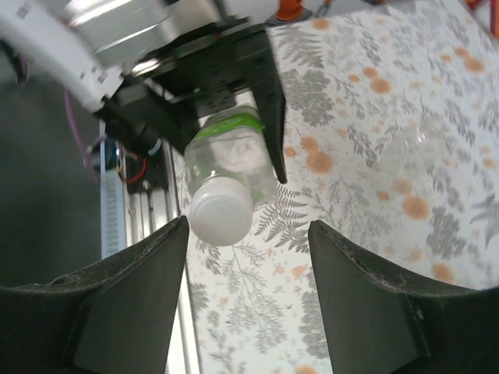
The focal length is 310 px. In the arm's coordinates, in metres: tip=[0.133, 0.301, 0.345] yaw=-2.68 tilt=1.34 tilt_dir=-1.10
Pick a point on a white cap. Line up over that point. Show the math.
White cap: at (221, 214)
Spot straight below the gripper: (247, 226)
Offset right in the image: about -0.013 m
Offset up in the image: about 0.004 m
Image right, in the arm's axes = (cos(yaw), sin(yaw)) = (cos(-2.68), sin(-2.68)) = (-0.895, -0.445)
Image up, in the arm's axes = (-sin(yaw), cos(yaw)) = (0.445, -0.895)
Move = offset right * image right + offset up * image up = -0.013 * (-0.895, -0.445) + 0.004 * (0.445, -0.895) = (0.013, 0.002) m
Target = tip + move = (0.133, 0.301) + (0.013, 0.002) = (0.146, 0.303) m
Length of the move = sqrt(0.013^2 + 0.002^2) = 0.013 m
Lined up before the move (within 0.02 m)? 0.013 < 0.02, so yes
